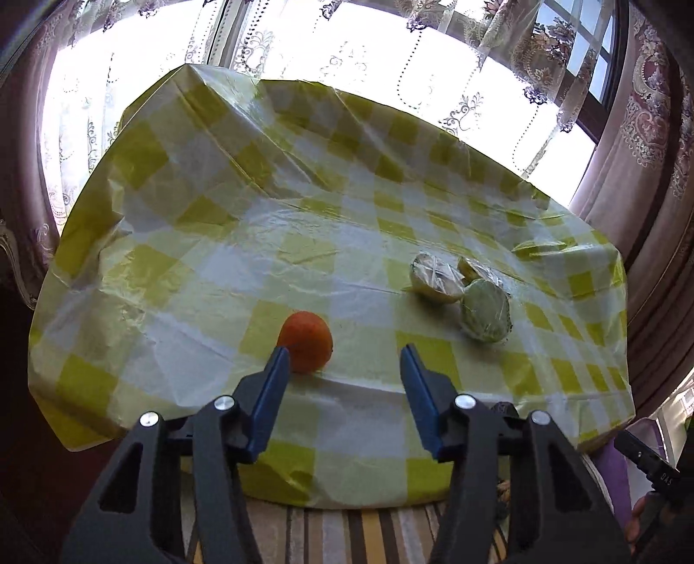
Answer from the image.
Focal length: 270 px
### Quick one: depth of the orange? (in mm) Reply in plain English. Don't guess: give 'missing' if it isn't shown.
Somewhere near 147 mm.

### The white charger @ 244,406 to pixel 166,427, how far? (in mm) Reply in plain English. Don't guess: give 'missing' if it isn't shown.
missing

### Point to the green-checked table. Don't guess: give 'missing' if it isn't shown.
304,226

